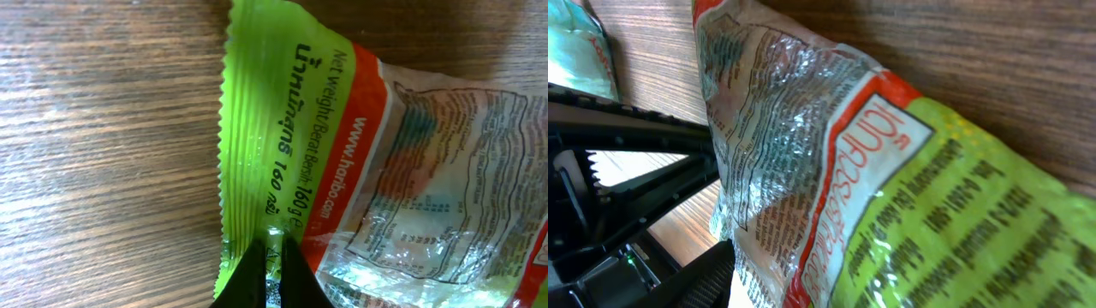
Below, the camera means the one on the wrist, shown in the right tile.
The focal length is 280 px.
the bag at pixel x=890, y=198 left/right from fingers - 1.5 cm to the right.
